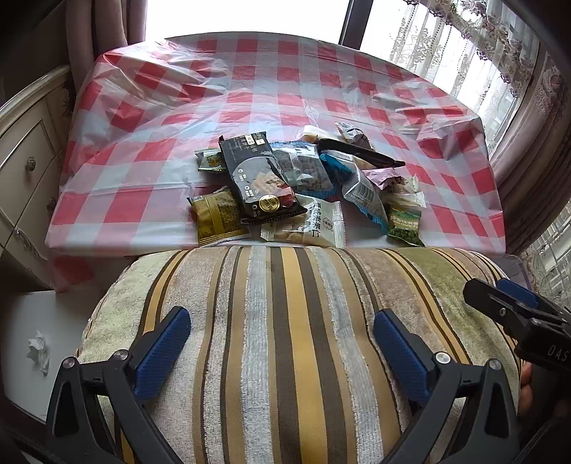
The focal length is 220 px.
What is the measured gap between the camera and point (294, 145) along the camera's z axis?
259mm

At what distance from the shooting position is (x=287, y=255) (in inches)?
6.22

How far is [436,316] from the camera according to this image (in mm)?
108

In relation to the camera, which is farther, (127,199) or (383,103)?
(383,103)

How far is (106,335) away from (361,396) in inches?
5.82

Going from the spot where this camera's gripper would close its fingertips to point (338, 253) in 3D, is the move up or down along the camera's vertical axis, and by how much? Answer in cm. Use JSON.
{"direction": "up", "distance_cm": 3.0}

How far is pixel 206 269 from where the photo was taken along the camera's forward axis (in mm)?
141

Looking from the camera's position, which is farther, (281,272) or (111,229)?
(111,229)

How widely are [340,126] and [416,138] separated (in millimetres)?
252

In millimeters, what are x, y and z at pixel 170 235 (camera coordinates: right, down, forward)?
(-111, -11, 198)

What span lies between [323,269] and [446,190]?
37.1cm

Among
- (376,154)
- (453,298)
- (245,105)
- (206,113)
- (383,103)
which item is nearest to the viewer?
(453,298)

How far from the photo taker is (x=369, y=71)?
17.99 inches

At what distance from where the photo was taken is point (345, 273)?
5.43 inches

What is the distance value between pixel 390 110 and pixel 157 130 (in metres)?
0.552

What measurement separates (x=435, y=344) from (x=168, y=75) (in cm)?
57.8

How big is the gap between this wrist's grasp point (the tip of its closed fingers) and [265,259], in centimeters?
3.4

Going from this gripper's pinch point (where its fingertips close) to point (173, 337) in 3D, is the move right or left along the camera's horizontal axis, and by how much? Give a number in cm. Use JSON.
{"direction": "left", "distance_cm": 5.1}

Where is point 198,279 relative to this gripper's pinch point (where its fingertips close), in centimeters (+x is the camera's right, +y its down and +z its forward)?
(-5.3, -1.4, 0.3)

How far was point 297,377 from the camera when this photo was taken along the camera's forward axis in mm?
86

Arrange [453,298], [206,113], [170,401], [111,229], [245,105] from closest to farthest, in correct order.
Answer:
1. [170,401]
2. [453,298]
3. [111,229]
4. [206,113]
5. [245,105]

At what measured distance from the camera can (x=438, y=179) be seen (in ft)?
1.138

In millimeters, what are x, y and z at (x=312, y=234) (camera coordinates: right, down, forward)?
(28, -12, 203)

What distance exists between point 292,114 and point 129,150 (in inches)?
12.07

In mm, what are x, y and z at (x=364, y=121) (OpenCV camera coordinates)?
(191, -289, 421)

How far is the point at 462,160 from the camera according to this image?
0.365 meters
